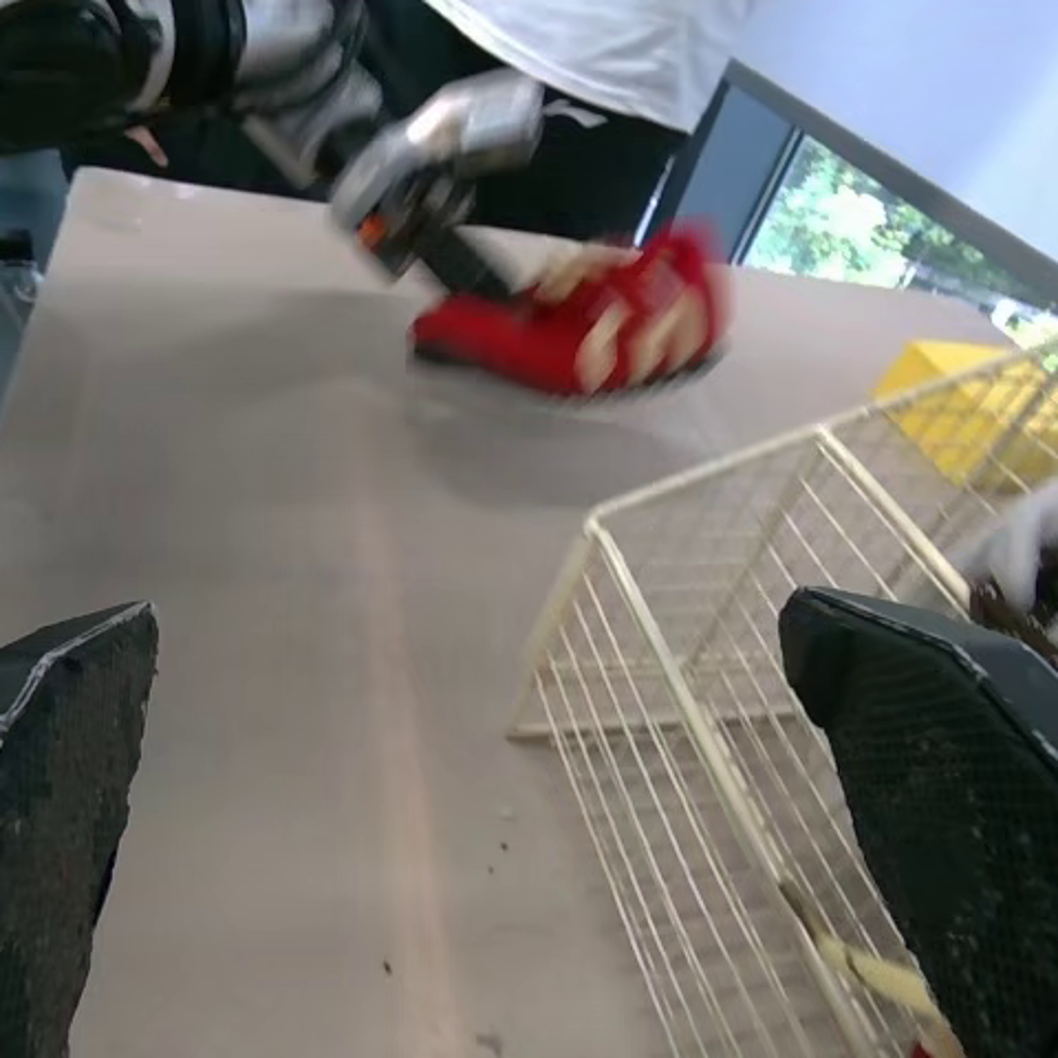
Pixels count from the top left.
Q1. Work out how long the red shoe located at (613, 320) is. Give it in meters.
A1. About 0.161 m.

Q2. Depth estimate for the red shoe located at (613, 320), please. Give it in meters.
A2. Around 0.404 m.

